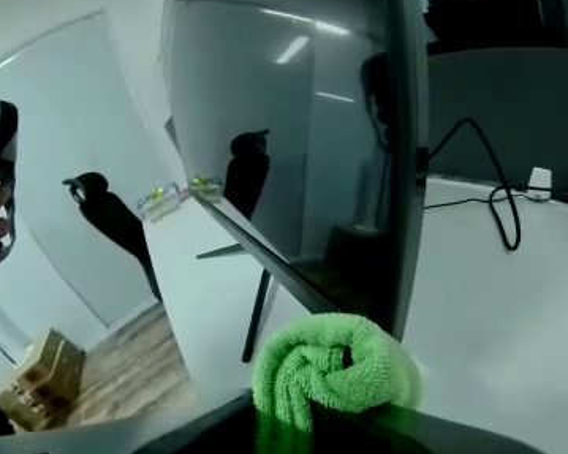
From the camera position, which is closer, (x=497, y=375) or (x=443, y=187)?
(x=497, y=375)

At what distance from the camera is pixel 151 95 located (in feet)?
5.512

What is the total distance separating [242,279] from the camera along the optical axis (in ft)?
1.255

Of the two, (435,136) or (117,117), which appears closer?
(435,136)

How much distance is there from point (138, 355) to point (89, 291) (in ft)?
2.326

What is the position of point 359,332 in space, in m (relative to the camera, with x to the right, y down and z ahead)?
(0.028, 0.038, 0.080)

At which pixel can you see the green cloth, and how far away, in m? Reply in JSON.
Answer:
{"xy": [334, 367], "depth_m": 0.079}

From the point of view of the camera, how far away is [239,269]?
0.411m

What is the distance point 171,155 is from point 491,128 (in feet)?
6.577

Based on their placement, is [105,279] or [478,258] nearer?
[478,258]

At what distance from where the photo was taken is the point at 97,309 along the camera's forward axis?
5.349 ft

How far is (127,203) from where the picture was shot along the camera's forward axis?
5.625ft

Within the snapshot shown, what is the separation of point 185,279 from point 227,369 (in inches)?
10.30

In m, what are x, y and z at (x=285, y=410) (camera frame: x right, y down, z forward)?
(0.000, 0.070, 0.074)

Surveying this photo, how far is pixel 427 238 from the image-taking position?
325 mm

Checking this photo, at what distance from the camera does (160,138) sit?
178.5 centimetres

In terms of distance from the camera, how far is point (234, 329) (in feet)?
0.927

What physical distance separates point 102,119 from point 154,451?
7.062 ft
